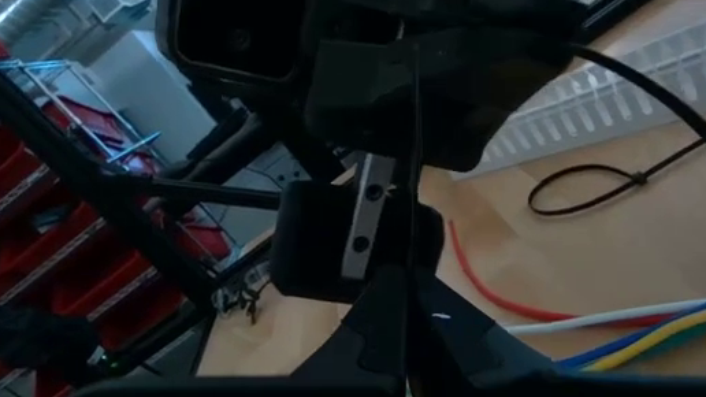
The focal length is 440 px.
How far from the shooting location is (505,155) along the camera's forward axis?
42.4cm

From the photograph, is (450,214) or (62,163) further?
(62,163)

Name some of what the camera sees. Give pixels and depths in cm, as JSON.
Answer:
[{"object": "thin black looped strip", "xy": [595, 188], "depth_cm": 32.8}]

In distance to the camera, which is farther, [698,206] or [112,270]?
[112,270]

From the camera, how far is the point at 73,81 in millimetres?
2695

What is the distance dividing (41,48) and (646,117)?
13.866 feet

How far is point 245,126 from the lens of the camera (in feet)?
3.240

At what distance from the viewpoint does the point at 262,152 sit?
0.971 meters

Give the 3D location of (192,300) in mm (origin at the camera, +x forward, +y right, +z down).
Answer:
(613, -222, 141)

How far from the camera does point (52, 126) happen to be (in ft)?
1.804

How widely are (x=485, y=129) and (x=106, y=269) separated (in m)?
2.409

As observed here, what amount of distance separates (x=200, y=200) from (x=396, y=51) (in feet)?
1.638

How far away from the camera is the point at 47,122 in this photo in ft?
1.797

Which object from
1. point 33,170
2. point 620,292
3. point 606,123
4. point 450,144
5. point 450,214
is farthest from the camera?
point 33,170

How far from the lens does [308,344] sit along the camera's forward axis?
40.8 centimetres

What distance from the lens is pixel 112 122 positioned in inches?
108.34

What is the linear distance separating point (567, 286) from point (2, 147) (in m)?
2.798

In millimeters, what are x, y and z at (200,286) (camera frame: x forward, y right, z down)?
(604, -207, 120)
